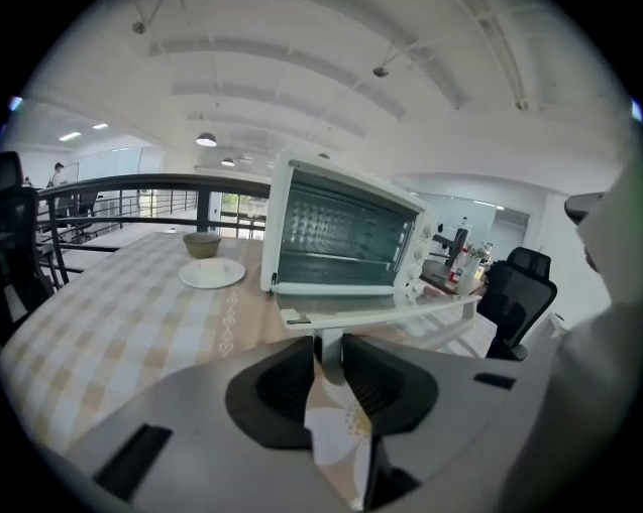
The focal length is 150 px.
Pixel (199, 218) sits 62.9cm from the camera.
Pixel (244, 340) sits 17.9cm from the camera.
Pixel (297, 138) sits 431.6cm from the camera.
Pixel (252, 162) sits 512.1cm from the camera.
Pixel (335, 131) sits 378.0cm from the camera.
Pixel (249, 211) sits 614.3cm from the camera.
